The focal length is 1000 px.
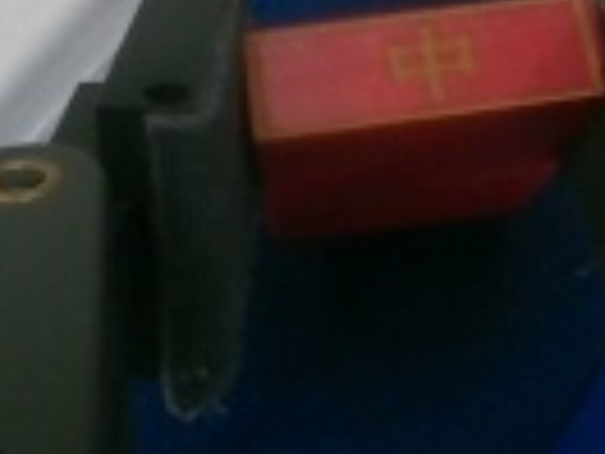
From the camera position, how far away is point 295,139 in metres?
0.095

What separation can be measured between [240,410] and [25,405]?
0.070 m

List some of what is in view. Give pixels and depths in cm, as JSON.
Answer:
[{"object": "red block", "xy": [428, 107], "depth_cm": 9.6}]

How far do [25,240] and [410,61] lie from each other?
0.142ft

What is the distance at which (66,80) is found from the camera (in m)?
0.152

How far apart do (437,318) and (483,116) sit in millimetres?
39

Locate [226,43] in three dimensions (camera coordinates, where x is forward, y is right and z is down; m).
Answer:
(0.090, -0.007, -0.017)

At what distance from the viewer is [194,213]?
8.1 centimetres

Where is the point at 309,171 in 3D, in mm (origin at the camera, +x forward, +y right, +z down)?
(103, 1, -6)

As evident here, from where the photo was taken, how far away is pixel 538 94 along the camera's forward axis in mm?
97

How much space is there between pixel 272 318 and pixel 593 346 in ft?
0.134

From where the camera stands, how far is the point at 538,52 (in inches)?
3.85

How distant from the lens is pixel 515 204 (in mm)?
129

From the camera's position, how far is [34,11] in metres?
0.155

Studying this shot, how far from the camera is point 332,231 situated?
129 mm
